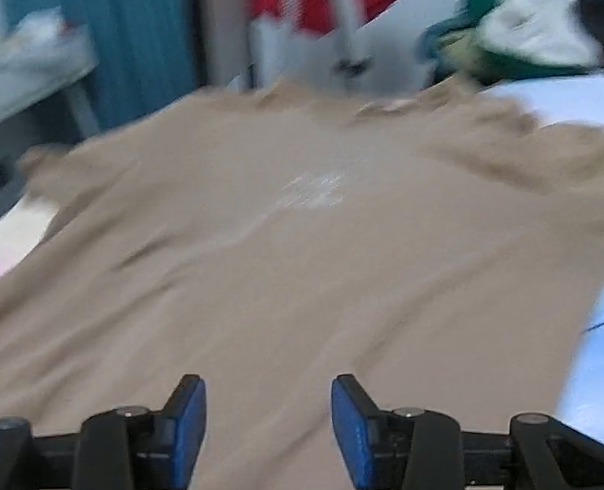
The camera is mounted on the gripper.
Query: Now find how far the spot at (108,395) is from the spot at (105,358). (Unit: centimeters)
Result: 3.8
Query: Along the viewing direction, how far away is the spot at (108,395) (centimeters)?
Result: 31.3
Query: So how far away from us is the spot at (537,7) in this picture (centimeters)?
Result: 118.3
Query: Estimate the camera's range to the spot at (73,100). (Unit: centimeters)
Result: 195.8
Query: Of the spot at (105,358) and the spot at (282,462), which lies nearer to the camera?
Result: spot at (282,462)
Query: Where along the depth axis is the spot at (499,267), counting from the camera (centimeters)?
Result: 36.9
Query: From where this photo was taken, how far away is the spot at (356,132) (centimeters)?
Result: 60.5
